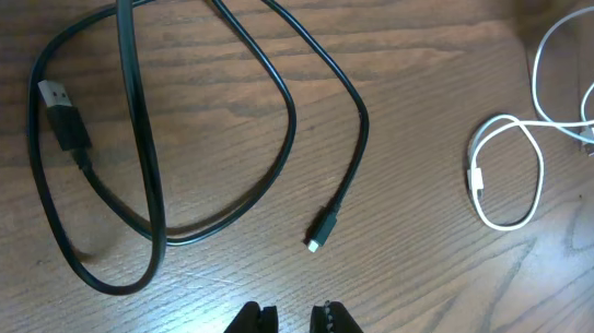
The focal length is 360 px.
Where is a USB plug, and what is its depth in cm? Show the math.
Position in the image: (60, 109)
Edge pixels: (49, 81), (76, 147)
Size in the image = sqrt((76 - 49)^2 + (147 - 81)^2) = 71 px
Real size ≈ 3.3 cm
Depth = focal length * real size / size in the image = 360 * 3.3 / 71 = 16.7 cm
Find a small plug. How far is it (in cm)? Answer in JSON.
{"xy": [314, 237], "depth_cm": 22.3}
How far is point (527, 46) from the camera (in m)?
0.330
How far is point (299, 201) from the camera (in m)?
0.227
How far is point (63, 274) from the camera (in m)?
0.173
